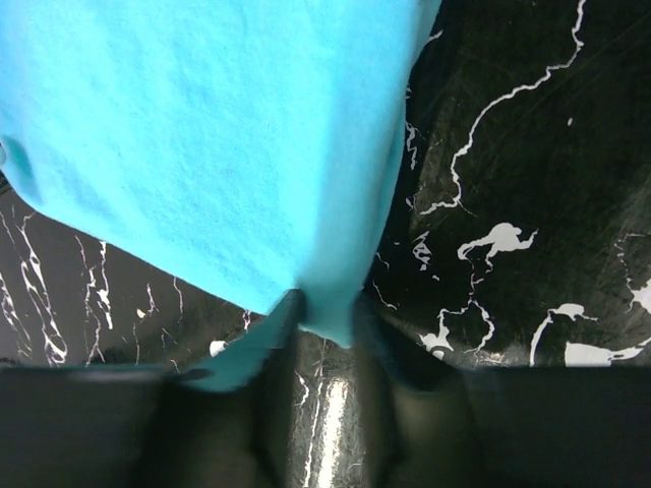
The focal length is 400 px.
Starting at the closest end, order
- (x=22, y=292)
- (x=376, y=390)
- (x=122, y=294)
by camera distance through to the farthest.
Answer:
1. (x=376, y=390)
2. (x=122, y=294)
3. (x=22, y=292)

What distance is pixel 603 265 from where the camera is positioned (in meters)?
0.113

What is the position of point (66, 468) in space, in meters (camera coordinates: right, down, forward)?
(-0.020, 0.016, 0.030)

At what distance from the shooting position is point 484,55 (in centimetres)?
11.1

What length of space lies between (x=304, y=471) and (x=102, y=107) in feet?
0.632

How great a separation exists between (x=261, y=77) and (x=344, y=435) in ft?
0.498

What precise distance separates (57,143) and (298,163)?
12.6 cm

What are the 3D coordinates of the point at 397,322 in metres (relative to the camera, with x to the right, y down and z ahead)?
(0.025, 0.028, 0.150)

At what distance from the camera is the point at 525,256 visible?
0.122 m

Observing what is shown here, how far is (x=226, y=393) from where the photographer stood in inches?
1.74

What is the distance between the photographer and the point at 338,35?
0.372 feet

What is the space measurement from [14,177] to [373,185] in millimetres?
187

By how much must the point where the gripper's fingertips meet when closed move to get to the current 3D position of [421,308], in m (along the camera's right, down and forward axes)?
(0.035, 0.002, -0.006)

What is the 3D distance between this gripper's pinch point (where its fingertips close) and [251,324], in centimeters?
5.2

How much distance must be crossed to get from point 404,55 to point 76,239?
0.691 ft

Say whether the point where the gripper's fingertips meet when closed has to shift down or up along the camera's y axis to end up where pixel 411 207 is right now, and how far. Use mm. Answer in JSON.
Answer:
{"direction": "up", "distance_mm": 33}

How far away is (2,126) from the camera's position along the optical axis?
0.194 metres

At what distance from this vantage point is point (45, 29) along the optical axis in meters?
0.163

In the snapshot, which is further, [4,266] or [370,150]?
[4,266]

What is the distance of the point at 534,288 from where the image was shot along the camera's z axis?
0.406 feet

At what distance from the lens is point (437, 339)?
0.144 metres

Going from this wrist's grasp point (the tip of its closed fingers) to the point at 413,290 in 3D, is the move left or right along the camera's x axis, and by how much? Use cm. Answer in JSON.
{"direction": "right", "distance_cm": 3.2}

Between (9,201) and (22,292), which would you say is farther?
(22,292)

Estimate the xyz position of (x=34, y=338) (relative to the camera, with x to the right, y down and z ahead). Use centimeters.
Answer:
(-21.9, 6.6, 29.2)

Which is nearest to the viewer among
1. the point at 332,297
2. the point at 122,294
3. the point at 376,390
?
the point at 376,390

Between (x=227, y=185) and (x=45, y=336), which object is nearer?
(x=227, y=185)

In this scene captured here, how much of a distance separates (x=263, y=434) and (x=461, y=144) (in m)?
0.097
